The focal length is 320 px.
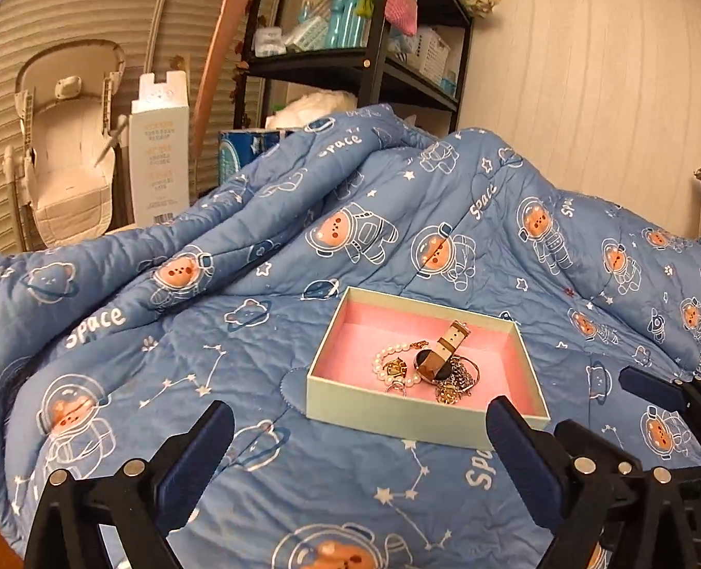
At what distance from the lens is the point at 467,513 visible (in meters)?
0.174

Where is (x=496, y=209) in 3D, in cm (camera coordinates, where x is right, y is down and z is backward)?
(22.6, -12.1, -45.1)

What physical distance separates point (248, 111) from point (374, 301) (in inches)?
67.72

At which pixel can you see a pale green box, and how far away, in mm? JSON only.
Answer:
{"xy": [393, 411], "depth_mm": 222}

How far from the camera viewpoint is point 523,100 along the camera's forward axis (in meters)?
1.050

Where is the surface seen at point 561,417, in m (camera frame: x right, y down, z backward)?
(0.223, 0.137, -0.258)

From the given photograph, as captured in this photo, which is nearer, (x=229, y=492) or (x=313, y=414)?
(x=229, y=492)

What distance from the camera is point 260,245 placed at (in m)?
0.381

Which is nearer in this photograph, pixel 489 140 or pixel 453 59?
pixel 489 140

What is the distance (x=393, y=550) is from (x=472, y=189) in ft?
1.465

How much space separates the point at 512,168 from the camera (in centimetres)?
44.2

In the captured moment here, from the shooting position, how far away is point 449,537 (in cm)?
15.7

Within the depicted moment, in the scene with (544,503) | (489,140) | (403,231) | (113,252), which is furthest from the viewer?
(489,140)

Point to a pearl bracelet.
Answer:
(380, 361)

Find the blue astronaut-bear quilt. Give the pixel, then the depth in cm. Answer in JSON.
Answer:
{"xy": [310, 252], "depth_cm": 39.5}

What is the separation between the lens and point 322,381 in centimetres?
22.2

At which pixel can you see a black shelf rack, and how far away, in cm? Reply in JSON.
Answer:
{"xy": [372, 64], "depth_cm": 60.9}

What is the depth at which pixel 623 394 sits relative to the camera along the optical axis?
0.276 meters

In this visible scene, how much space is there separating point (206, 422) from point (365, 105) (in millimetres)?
739

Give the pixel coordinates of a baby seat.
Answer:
[70,142]

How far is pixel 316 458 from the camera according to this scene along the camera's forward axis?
0.211 meters

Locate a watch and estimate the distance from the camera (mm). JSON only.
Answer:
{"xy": [439, 357], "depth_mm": 265}

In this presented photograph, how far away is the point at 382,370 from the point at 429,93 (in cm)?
98.5
